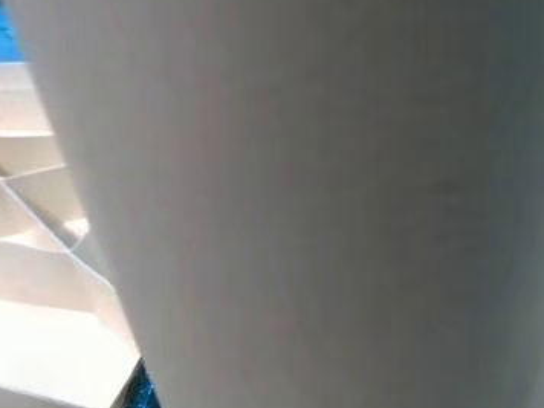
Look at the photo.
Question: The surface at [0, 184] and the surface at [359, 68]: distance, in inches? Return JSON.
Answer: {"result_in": 13.4}

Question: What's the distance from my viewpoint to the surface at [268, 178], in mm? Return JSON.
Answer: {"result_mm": 46}

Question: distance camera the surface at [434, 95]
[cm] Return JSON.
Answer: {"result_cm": 4.3}

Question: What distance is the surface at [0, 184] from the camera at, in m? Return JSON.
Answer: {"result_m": 0.345}

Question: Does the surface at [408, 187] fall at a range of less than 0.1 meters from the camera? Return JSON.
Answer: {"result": true}

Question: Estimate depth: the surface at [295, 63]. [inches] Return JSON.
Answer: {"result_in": 1.6}

